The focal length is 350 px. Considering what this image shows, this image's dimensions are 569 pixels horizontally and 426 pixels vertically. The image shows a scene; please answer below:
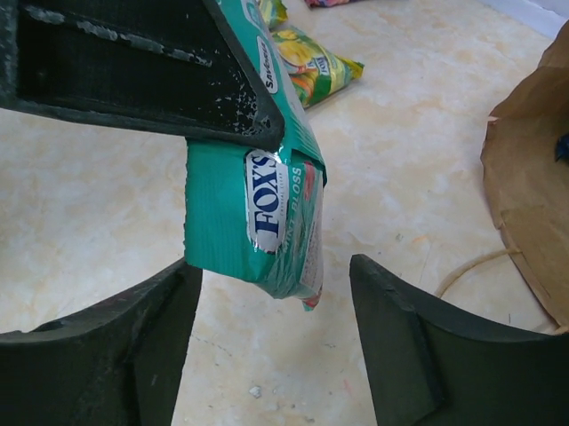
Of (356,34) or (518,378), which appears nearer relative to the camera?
(518,378)

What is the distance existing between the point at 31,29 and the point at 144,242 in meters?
0.262

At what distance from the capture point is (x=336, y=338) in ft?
0.892

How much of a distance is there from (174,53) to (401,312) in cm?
9.7

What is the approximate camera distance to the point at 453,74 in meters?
0.424

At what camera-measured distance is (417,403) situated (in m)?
0.084

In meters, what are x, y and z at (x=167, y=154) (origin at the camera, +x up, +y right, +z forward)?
(0.067, -0.127, 0.379)

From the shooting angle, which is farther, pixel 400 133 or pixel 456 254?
pixel 400 133

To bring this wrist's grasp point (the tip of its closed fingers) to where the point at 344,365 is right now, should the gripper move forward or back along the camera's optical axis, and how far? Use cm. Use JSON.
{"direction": "forward", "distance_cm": 11.2}

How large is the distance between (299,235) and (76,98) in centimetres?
8.2

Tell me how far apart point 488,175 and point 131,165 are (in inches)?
14.30

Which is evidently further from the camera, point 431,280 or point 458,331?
point 431,280

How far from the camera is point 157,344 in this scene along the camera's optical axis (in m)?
0.101

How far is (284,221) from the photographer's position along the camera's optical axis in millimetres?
116

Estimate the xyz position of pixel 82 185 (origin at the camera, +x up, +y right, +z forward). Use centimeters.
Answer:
(3.2, -21.3, 36.4)

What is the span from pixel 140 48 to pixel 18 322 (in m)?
0.302

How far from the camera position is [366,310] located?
5.12 inches

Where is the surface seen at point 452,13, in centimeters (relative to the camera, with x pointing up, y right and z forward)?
(28.9, 24.1, 49.1)

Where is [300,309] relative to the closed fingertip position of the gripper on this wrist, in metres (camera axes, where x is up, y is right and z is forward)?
(-0.056, 0.017, 0.136)

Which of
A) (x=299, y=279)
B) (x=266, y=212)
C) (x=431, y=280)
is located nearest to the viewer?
(x=266, y=212)

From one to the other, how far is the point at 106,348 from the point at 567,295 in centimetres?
33.3

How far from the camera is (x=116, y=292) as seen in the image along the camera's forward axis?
0.301 metres

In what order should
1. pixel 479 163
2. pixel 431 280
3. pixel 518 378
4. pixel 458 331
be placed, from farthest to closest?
pixel 479 163 > pixel 431 280 > pixel 458 331 > pixel 518 378

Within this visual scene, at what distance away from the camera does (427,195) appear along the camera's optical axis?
335 mm

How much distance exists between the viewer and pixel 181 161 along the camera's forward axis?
373 mm

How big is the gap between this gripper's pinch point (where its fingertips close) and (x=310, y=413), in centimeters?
15.7

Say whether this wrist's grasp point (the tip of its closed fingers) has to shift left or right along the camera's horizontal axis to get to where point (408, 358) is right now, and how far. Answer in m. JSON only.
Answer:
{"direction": "right", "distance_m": 0.036}
